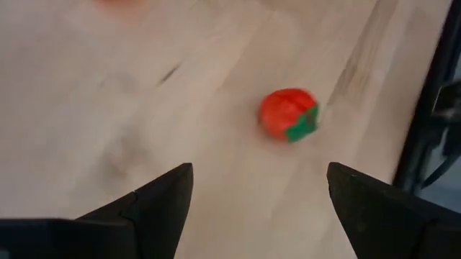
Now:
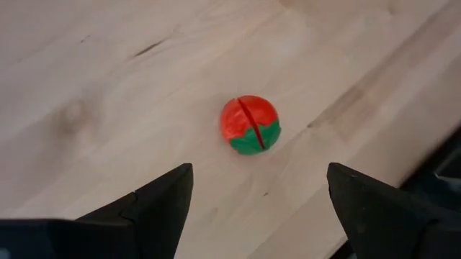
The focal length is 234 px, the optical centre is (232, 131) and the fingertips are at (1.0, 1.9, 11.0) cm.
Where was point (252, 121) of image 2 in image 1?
[300, 107]
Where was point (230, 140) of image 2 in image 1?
[285, 130]
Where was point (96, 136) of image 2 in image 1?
[148, 166]
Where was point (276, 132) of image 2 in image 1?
[319, 111]
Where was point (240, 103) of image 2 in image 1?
[279, 96]
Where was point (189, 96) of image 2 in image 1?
[223, 105]
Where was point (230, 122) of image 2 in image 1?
[278, 114]
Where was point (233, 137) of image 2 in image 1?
[286, 126]
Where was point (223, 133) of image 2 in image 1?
[271, 127]
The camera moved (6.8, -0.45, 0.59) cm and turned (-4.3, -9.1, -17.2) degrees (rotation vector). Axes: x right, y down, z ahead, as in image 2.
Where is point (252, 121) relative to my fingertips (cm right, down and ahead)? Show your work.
Same point in image 1: (300, 107)
Lens distortion: small
With the camera's turn undone = (300, 107) rotated by (4.3, 9.1, 17.2) degrees = (350, 116)
Parallax in x = 350 - 252 = 98 px
Pixels from centre = 350 - 232 = 118 px
Depth = (focal length * move right - pixels from centre * move ahead) / parallax = (234 * 6.8 - 118 * 0.59) / 98 = (1591.2 - 69.62) / 98 = 1521.58 / 98 = 15.5 cm
Right of the camera = (x - centre x) * depth / focal length = (252 - 232) * 15.5 / 234 = 1.3 cm
Down from the camera = (y - centre y) * depth / focal length = (121 - 131) * 15.5 / 234 = -0.7 cm
From the fingertips = (right, down, depth) - fingertips = (1.3, -0.7, 15.5) - (1.0, 1.9, 11.0) = (0.3, -2.6, 4.5) cm
Would closing now pinch that exact spot? no
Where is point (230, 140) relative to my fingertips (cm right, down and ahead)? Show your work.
Same point in image 1: (285, 130)
Lens distortion: small
With the camera's turn undone = (285, 130) rotated by (4.3, 9.1, 17.2) degrees = (326, 134)
Parallax in x = 326 - 230 = 96 px
Pixels from centre = 326 - 232 = 94 px
Depth = (focal length * move right - pixels from centre * move ahead) / parallax = (234 * 6.8 - 94 * 0.59) / 96 = (1591.2 - 55.46) / 96 = 1535.74 / 96 = 16.0 cm
Right of the camera = (x - centre x) * depth / focal length = (230 - 232) * 16.0 / 234 = -0.1 cm
Down from the camera = (y - centre y) * depth / focal length = (140 - 131) * 16.0 / 234 = 0.6 cm
From the fingertips = (right, down, depth) - fingertips = (-0.1, 0.6, 16.0) - (1.0, 1.9, 11.0) = (-1.1, -1.3, 5.0) cm
Would closing now pinch that exact spot? no
